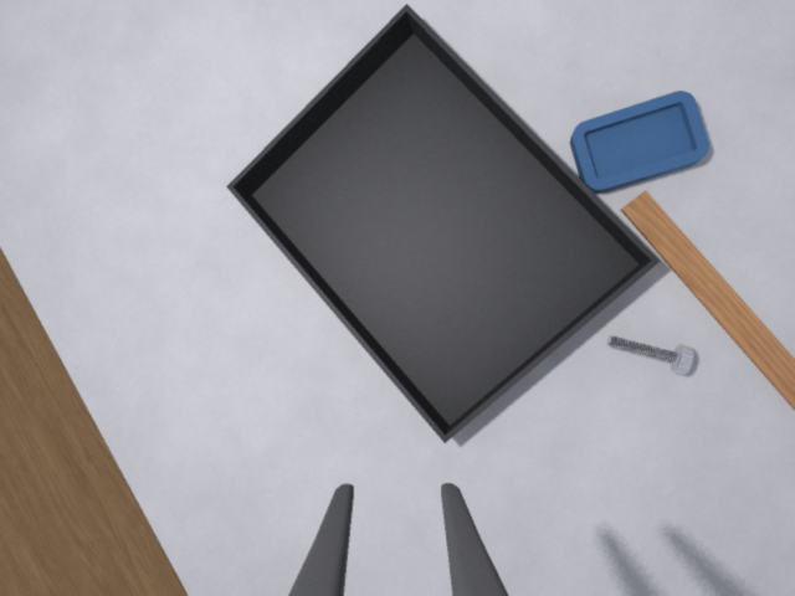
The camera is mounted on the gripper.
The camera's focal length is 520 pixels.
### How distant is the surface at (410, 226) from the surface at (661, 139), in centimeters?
18

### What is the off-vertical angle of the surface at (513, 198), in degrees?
90

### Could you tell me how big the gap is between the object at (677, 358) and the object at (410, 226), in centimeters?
2

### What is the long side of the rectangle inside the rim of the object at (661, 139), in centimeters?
6

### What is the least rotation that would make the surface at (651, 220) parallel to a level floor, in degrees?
0

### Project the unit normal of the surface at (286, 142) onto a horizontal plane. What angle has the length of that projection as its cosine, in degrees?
1

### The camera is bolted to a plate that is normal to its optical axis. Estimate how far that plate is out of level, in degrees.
11

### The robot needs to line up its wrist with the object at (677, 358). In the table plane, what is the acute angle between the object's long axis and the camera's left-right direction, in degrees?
15

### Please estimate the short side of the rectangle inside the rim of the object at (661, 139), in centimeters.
3

